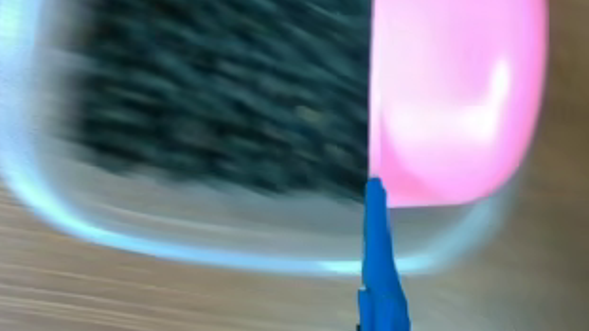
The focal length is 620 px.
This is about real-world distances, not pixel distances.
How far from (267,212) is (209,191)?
0.078ft

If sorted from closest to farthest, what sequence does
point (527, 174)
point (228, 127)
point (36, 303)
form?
point (228, 127), point (36, 303), point (527, 174)

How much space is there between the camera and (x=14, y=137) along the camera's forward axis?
0.592ft

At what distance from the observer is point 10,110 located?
17.9cm

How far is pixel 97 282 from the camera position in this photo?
0.873 ft

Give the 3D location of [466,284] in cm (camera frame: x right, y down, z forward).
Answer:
(8.5, 5.9, 29.4)

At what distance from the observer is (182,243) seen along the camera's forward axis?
0.720ft

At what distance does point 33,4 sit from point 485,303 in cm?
23.4

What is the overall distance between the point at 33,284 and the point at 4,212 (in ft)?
0.101

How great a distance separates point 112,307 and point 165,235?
2.65 inches

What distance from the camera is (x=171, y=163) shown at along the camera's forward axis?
22.5 cm

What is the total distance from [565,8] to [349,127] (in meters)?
0.128

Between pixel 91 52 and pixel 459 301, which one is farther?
pixel 459 301

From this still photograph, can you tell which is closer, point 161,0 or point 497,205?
point 161,0

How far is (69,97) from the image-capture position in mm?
201

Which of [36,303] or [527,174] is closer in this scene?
[36,303]

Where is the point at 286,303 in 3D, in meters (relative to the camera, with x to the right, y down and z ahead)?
(-0.002, 0.062, 0.281)

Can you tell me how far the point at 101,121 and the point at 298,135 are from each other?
0.068 m

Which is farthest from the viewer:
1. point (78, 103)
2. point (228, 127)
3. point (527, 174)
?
point (527, 174)

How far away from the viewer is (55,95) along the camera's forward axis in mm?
196

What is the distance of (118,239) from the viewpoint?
0.191m

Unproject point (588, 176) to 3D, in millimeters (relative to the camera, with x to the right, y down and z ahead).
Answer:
(149, 6, 293)

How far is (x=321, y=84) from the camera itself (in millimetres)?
230
